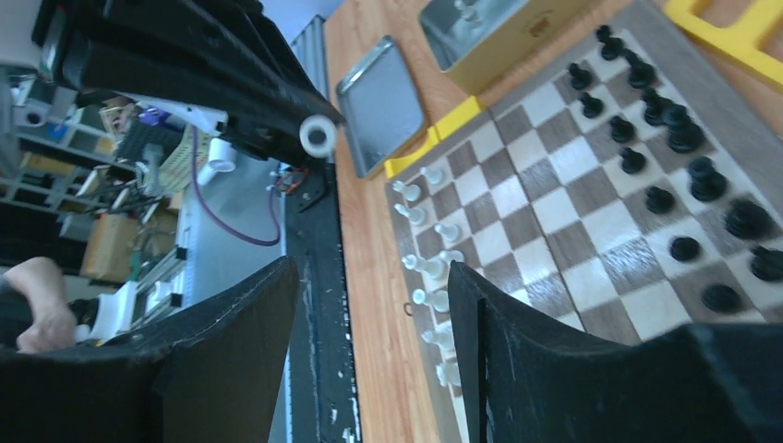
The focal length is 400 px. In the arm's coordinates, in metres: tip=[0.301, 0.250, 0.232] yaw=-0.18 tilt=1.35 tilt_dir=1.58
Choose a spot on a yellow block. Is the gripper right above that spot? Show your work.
Yellow block: pixel (738, 41)
Spot straight below the gripper: (557, 322)
Gap right in the image ≈ 0.146 m
Gap up in the image ≈ 0.166 m
Image right, in the arm's axes = (cos(yaw), sin(yaw)) = (cos(-0.18), sin(-0.18)) = (0.984, -0.179)
Image up, in the arm's axes = (-sin(yaw), cos(yaw)) = (0.179, 0.984)
Move = gap right × image right + gap up × image up = 0.146 × (0.984, -0.179) + 0.166 × (0.179, 0.984) = (0.173, 0.137) m
Target = tip + move = (0.301, 0.250) + (0.173, 0.137) = (0.474, 0.387) m
Distance to move = √(0.173² + 0.137²) = 0.221 m
Lined up (within 0.02 m)? 0.221 ≥ 0.02, so no
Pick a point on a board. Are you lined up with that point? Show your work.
Board: pixel (563, 240)
Spot straight below the gripper: (557, 322)
Gap right in the image ≈ 0.015 m
Gap up in the image ≈ 0.058 m
Image right, in the arm's axes = (cos(yaw), sin(yaw)) = (cos(-0.18), sin(-0.18)) = (0.984, -0.179)
Image up, in the arm's axes = (-sin(yaw), cos(yaw)) = (0.179, 0.984)
Move = gap right × image right + gap up × image up = 0.015 × (0.984, -0.179) + 0.058 × (0.179, 0.984) = (0.025, 0.054) m
Target = tip + move = (0.301, 0.250) + (0.025, 0.054) = (0.326, 0.304) m
Distance to move = √(0.025² + 0.054²) = 0.060 m
Lined up (within 0.02 m)? 0.060 ≥ 0.02, so no
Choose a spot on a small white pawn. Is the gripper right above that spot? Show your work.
Small white pawn: pixel (409, 191)
Spot straight below the gripper: (557, 322)
Gap right in the image ≈ -0.125 m
Gap up in the image ≈ 0.144 m
Image right, in the arm's axes = (cos(yaw), sin(yaw)) = (cos(-0.18), sin(-0.18)) = (0.984, -0.179)
Image up, in the arm's axes = (-sin(yaw), cos(yaw)) = (0.179, 0.984)
Move = gap right × image right + gap up × image up = -0.125 × (0.984, -0.179) + 0.144 × (0.179, 0.984) = (-0.097, 0.164) m
Target = tip + move = (0.301, 0.250) + (-0.097, 0.164) = (0.204, 0.414) m
Distance to move = √((-0.097)² + 0.164²) = 0.191 m
Lined up (within 0.02 m)? 0.191 ≥ 0.02, so no
